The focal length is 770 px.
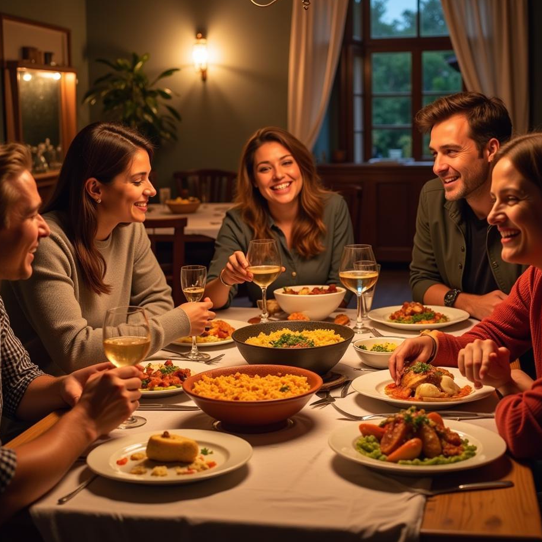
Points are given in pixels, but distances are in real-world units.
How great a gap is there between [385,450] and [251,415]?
0.90 ft

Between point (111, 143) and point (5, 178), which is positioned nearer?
point (5, 178)

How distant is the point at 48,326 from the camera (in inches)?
76.3

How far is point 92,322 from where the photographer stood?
2.20 meters

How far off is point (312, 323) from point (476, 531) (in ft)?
3.11

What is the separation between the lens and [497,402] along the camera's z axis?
1.65 metres

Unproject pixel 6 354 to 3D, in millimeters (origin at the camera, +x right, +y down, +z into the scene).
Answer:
(-580, 182, 1686)

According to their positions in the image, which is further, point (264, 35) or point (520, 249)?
point (264, 35)

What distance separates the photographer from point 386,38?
26.2 feet

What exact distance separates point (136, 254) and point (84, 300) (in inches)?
12.5

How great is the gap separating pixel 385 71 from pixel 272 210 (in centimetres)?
547

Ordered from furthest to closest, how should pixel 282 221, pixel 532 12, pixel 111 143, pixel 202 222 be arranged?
pixel 532 12, pixel 202 222, pixel 282 221, pixel 111 143

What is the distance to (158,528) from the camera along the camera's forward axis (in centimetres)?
115

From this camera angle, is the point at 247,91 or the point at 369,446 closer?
the point at 369,446

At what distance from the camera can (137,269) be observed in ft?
8.07

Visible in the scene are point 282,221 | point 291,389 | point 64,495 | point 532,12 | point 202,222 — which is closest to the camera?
point 64,495

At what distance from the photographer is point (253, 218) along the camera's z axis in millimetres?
3052

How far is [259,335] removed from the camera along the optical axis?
1909 millimetres

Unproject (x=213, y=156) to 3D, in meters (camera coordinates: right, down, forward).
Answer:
(-0.62, -1.24, 8.27)

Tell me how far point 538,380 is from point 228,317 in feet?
4.33

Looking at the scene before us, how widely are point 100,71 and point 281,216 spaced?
230 inches

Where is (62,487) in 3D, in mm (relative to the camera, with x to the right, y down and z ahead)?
(-342, 354, 1261)

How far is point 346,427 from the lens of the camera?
1422 mm
